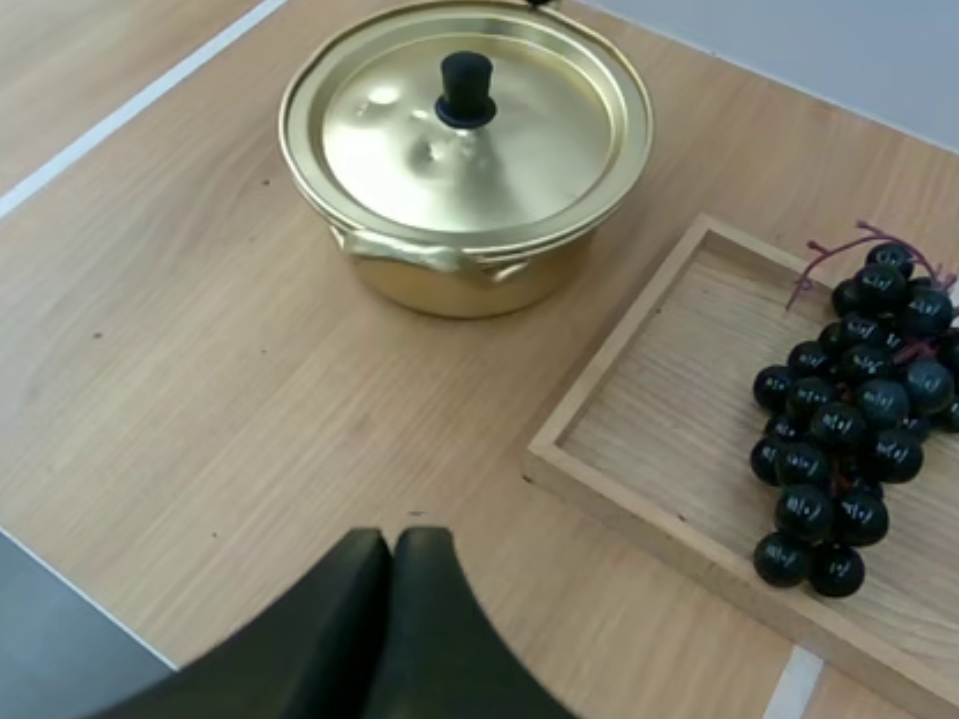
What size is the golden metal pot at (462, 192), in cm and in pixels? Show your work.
Physical size: about 16.4 cm
Opposite edges: (385, 13), (571, 277)
Size in the image = sqrt((571 - 385)^2 + (277 - 13)^2) = 323 px
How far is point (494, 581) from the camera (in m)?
0.36
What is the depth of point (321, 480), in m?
0.38
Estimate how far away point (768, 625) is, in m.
0.35
